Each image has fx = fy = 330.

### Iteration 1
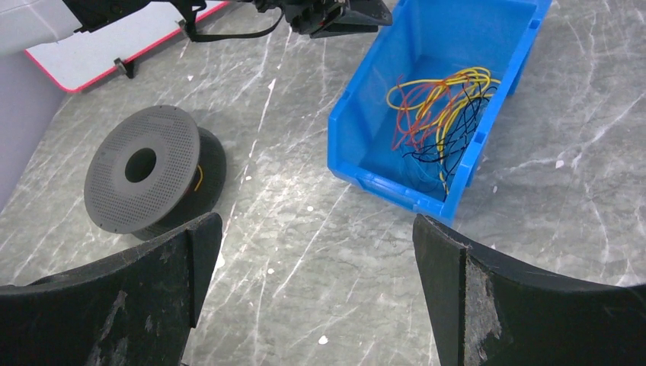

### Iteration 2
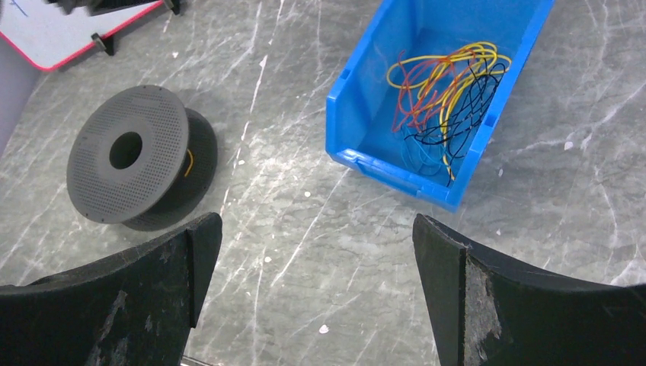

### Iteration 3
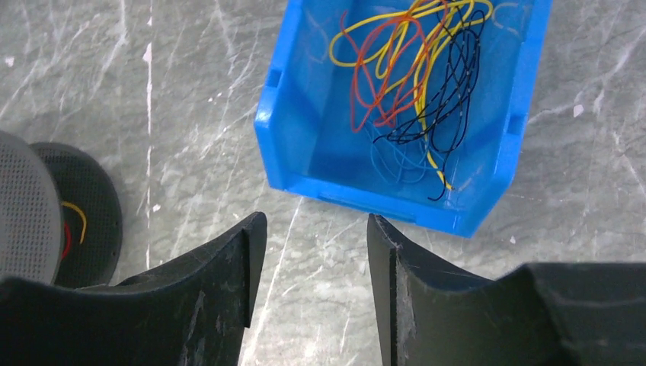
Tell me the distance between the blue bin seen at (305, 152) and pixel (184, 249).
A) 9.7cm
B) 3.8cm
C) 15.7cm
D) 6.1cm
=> C
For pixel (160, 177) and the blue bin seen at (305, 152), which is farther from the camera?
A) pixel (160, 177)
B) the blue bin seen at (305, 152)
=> A
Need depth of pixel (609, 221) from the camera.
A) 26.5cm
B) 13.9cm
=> A
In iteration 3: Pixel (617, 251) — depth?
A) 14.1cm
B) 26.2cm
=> B
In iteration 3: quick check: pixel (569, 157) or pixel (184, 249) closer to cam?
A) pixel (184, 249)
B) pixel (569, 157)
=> B
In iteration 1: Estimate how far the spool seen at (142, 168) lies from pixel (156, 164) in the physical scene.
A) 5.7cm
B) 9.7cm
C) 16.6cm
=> A
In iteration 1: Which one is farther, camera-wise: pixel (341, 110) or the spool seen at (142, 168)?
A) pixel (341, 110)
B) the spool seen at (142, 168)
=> B
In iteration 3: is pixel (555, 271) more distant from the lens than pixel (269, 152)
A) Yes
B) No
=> B
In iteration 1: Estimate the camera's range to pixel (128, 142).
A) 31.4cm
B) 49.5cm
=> B
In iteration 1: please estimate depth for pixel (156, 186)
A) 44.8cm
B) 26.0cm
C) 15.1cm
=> A
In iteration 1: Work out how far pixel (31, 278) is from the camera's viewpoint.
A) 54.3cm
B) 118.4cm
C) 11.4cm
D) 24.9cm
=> A
